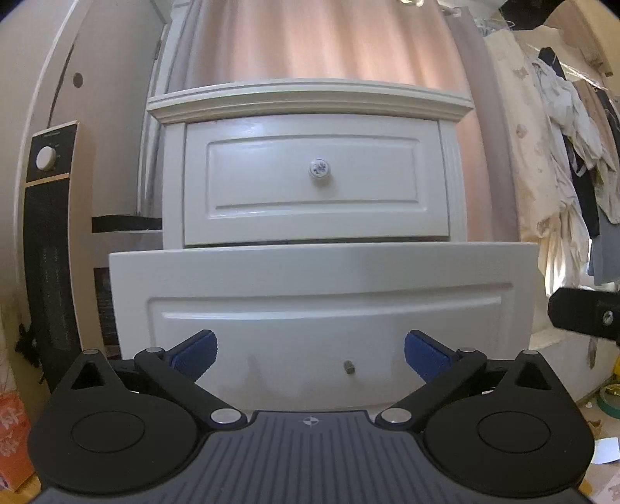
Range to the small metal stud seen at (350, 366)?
It's 212 mm away.
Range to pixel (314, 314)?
It's 211 mm away.
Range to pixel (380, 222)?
It's 398 mm away.
